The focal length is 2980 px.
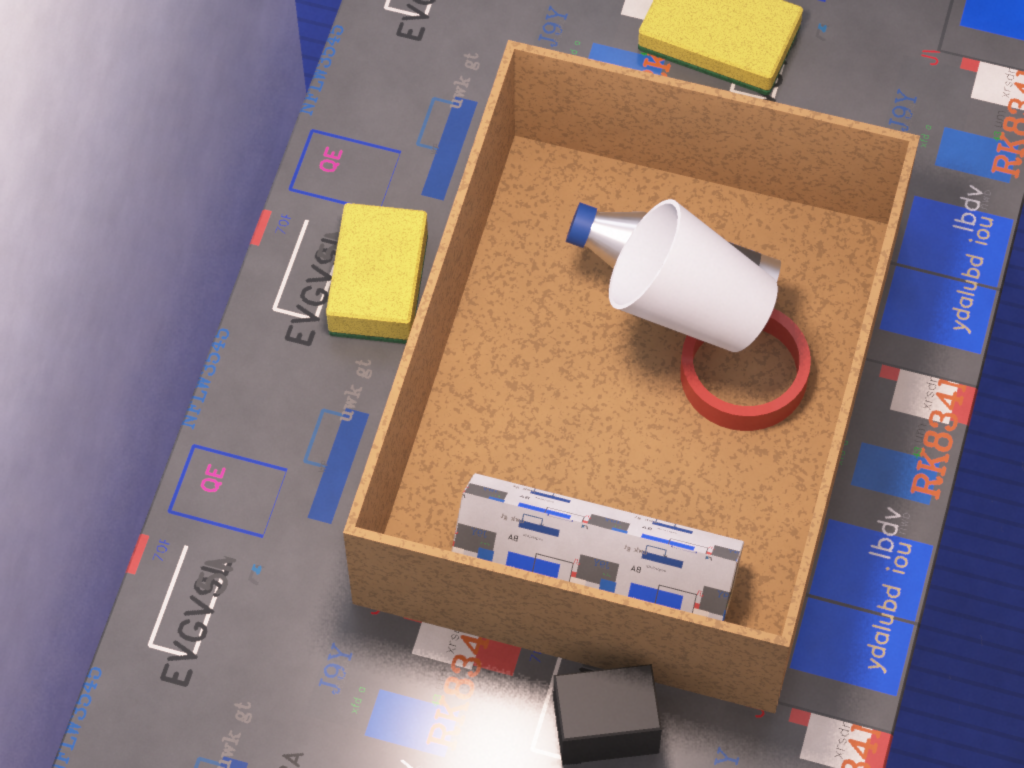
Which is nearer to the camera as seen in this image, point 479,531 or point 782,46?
point 479,531

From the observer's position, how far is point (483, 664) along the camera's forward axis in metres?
2.041

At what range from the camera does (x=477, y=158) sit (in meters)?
2.085

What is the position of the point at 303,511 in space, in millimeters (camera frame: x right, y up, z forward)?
(-146, -90, 2094)

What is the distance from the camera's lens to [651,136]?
2178 millimetres

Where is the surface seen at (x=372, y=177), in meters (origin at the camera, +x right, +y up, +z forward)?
(-0.104, 0.154, 2.218)

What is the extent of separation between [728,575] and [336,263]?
37.2cm

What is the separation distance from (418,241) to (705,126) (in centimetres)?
22.3

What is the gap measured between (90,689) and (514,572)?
1.035 feet

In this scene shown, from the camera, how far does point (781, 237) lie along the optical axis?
2.190m

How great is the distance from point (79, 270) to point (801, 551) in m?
0.647

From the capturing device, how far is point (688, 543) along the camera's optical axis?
79.58 inches

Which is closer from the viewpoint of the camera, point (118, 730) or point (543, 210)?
point (118, 730)

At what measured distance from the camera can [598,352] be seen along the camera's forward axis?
2.147m

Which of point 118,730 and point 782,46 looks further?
point 782,46

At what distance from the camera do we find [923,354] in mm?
2148

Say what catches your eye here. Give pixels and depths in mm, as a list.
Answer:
- sponge (724, 37): 2241 mm
- block (607, 714): 1973 mm

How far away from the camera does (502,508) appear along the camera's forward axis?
2.030 metres
